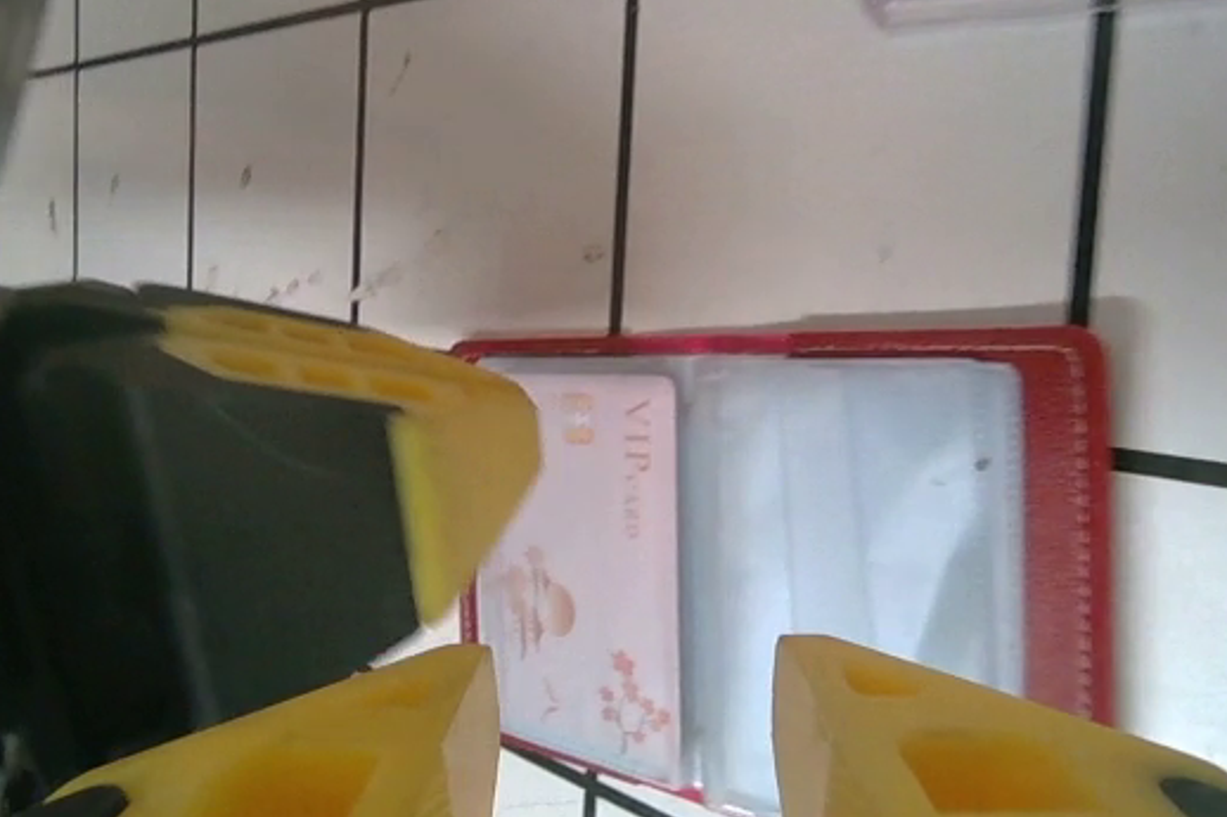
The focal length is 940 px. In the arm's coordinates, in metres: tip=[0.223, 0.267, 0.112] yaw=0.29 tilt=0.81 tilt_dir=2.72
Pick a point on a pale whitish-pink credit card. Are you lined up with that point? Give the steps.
Pale whitish-pink credit card: at (579, 581)
Where the gripper would land if lowered vertically: (960, 543)
Gap right in the image ≈ -0.090 m
Gap up in the image ≈ -0.017 m
Image right, in the arm's axes = (cos(yaw), sin(yaw)) = (cos(0.29), sin(0.29)) = (0.958, 0.286)
Image up, in the arm's axes = (-sin(yaw), cos(yaw)) = (-0.286, 0.958)
Move = gap right · image right + gap up · image up = -0.090 · (0.958, 0.286) + (-0.017) · (-0.286, 0.958) = (-0.081, -0.042) m
Goal = tip + move = (0.223, 0.267) + (-0.081, -0.042) = (0.142, 0.225) m
Distance to move = √((-0.081)² + (-0.042)²) = 0.091 m
Lined up (within 0.02 m)? 0.091 ≥ 0.02, so no
